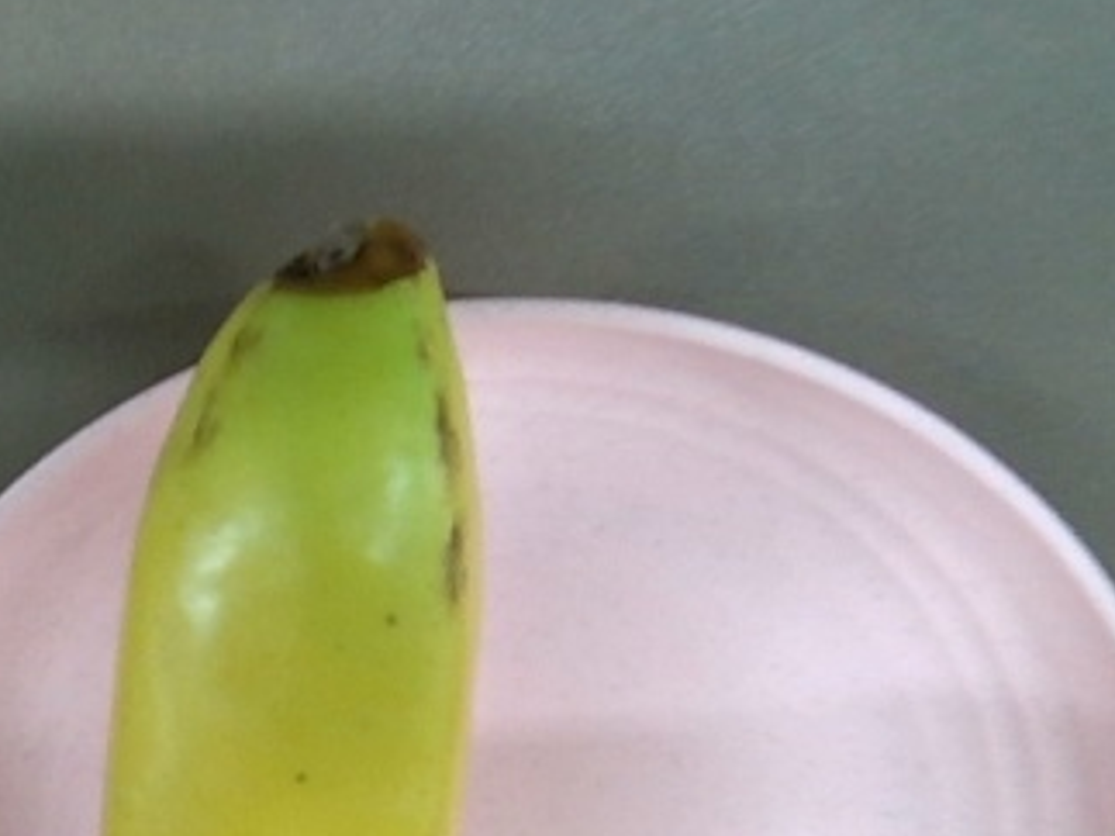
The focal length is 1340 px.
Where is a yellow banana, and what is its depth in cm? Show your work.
Location: (291, 727)
Edge pixels: (111, 768), (455, 794)
Size in the image = √((455 − 111)² + (794 − 768)²) = 345 px
Physical size ≈ 3.5 cm
Depth = focal length × physical size / size in the image = 1340 × 3.5 / 345 = 13.6 cm
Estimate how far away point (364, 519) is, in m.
0.12
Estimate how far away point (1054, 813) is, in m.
0.19
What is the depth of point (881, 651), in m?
0.19
